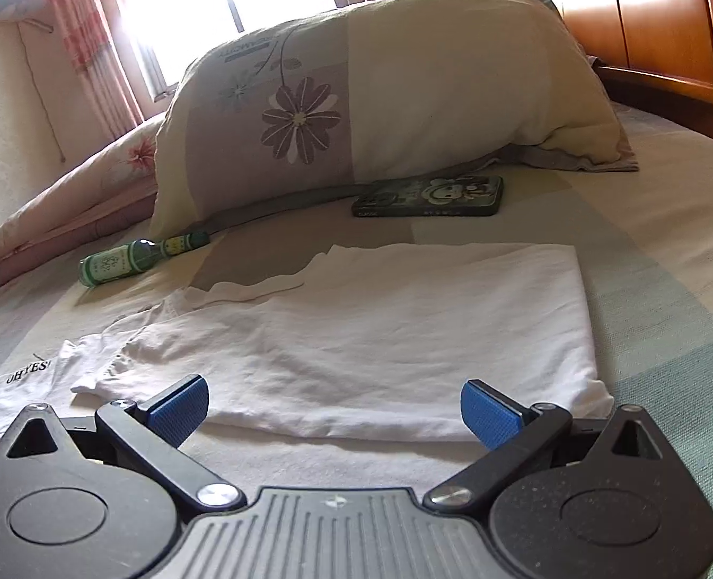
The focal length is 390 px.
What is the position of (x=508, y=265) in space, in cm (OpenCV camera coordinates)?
(10.6, -1.7, 26.3)

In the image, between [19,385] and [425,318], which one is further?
[19,385]

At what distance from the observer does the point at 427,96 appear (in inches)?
15.85

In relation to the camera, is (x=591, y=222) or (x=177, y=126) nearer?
(x=591, y=222)

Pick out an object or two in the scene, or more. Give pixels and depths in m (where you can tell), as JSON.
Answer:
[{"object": "dark phone case", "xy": [429, 197], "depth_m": 0.400}, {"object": "wooden headboard", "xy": [668, 5]}, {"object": "green bottle", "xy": [138, 260], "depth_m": 0.510}, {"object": "large flowered pillow", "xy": [376, 101], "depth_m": 0.417}]

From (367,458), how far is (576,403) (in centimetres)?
9.8

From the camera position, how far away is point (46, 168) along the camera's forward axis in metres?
1.91

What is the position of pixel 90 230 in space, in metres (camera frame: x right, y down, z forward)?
(-0.667, -0.149, 0.828)

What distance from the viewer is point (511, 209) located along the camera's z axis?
0.35 m

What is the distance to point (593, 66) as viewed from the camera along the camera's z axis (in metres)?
0.65

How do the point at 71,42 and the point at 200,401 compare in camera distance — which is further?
the point at 71,42

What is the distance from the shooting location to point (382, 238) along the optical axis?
36.9 centimetres

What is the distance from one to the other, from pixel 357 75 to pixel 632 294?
0.38 metres

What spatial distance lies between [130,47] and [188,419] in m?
2.86

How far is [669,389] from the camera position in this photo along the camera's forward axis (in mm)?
142

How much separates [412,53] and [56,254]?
40.62 inches

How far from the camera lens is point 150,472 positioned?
6.1 centimetres

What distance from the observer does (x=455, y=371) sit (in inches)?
7.84
